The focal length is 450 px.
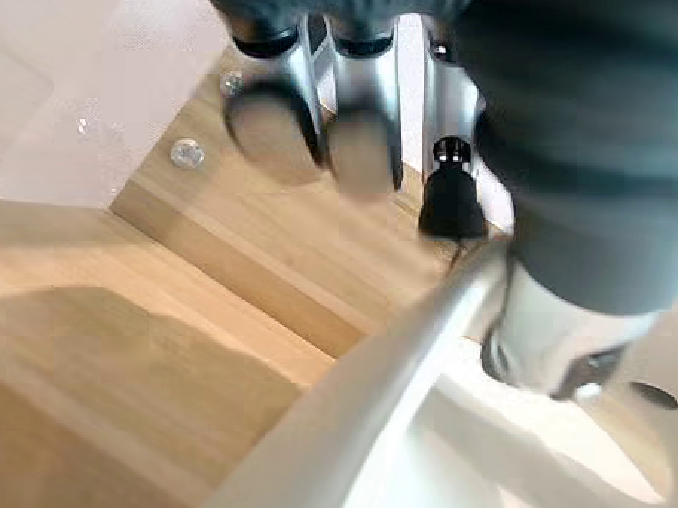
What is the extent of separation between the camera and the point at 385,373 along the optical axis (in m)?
0.066

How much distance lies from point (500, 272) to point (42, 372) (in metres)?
0.072

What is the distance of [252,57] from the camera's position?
0.089 m

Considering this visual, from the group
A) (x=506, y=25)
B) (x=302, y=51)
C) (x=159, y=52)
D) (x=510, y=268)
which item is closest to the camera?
(x=506, y=25)

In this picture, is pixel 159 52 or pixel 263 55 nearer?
pixel 263 55

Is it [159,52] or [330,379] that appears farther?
[159,52]

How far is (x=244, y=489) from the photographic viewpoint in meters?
0.070

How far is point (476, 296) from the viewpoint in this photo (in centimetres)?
7.3

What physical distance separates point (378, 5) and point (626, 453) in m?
0.134

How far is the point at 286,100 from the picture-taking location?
0.095 meters

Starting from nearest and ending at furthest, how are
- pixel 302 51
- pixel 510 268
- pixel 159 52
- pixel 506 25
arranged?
1. pixel 506 25
2. pixel 510 268
3. pixel 302 51
4. pixel 159 52

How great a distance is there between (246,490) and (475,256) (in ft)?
0.170

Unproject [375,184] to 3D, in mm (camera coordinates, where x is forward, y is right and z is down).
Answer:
(119, 10, -19)

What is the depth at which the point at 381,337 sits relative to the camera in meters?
0.093

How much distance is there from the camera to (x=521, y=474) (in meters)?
0.112

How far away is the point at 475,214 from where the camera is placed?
0.325ft

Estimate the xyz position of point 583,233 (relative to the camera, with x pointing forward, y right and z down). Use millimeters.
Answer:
(56, 33, -3)

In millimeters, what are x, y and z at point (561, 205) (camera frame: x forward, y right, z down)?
(57, 30, -7)

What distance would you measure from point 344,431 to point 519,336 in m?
0.037

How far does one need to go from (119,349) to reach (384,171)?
6.9 centimetres

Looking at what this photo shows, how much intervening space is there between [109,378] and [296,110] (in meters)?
0.061

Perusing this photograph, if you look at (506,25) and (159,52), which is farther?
(159,52)

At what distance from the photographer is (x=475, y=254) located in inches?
3.18
